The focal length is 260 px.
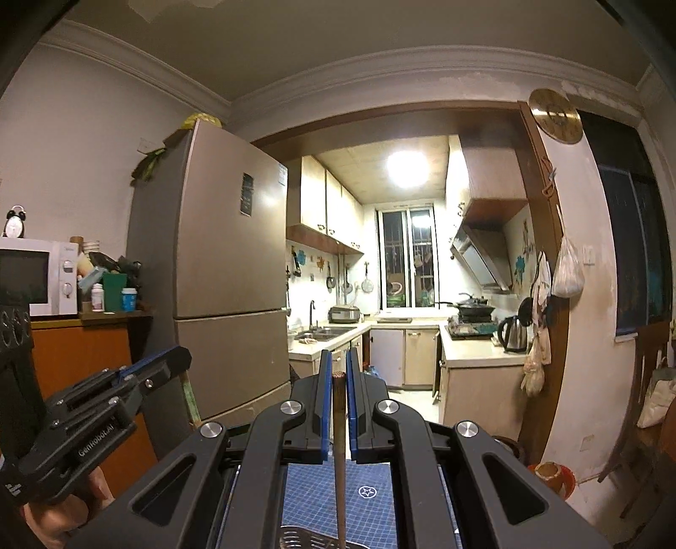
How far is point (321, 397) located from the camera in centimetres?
8.9

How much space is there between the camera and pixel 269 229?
1070mm

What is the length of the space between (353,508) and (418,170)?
2614 millimetres

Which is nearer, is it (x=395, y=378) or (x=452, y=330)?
(x=452, y=330)

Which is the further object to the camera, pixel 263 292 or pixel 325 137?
pixel 325 137

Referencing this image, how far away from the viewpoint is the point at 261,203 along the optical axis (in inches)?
39.90

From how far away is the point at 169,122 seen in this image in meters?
1.086

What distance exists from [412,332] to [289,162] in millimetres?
2090

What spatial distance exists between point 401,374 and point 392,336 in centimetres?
45.6

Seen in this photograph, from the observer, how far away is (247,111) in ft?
4.693

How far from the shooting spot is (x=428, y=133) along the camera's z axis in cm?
126.6

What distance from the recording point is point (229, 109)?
148.0 centimetres

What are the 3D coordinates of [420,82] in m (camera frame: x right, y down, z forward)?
(0.462, -1.135, 1.047)

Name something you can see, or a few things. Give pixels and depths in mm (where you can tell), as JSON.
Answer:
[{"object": "microwave", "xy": [34, 274]}, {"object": "darker wooden chopstick", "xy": [339, 464]}, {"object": "tall refrigerator", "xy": [228, 270], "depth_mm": 861}]

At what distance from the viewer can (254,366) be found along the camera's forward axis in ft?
3.145

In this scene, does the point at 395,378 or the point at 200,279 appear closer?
the point at 200,279

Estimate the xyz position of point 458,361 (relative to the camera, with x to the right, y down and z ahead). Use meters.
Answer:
(0.652, 0.393, 1.251)

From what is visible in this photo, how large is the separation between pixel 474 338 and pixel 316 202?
63.97 inches
